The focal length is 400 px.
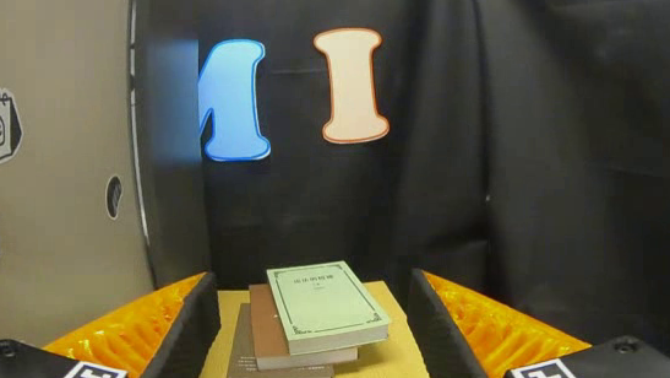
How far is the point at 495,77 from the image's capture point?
87.8 centimetres

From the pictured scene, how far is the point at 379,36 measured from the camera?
89.8cm

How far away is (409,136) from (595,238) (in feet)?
1.782

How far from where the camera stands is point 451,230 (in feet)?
3.309

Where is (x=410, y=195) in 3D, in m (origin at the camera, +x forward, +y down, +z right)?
(0.997, 0.023, 0.195)

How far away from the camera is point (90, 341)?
8.8 centimetres

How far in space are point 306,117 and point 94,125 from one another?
66.2cm

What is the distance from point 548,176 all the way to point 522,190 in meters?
0.082

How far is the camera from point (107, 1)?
0.259m

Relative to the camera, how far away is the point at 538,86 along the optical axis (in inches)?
31.13

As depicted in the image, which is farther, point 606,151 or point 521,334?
point 606,151

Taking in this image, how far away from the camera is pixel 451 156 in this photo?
0.961m

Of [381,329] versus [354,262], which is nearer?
[381,329]

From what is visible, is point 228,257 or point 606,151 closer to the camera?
point 606,151

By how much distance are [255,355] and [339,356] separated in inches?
4.69

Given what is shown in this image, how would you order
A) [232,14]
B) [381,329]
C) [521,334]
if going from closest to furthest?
[521,334] → [381,329] → [232,14]

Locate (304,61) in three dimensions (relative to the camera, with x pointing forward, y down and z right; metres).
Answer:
(0.868, -0.335, -0.071)

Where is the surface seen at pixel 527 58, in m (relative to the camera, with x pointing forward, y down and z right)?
(0.796, -0.326, 0.462)

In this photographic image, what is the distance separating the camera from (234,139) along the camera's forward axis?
860 mm

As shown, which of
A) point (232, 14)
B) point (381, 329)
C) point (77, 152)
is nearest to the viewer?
point (77, 152)

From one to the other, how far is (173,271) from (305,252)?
0.573 meters

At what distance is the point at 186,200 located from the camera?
1.759 feet

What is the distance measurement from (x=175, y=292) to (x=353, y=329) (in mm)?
441
